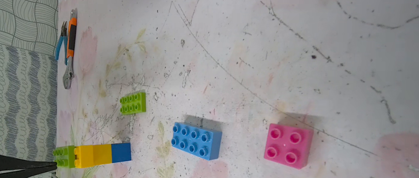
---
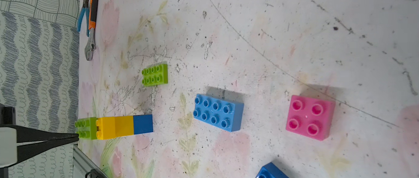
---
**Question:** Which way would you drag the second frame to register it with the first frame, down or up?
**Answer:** down

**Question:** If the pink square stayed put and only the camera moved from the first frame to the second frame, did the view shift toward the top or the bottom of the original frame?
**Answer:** the bottom

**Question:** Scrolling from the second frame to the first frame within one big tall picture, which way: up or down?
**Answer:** up

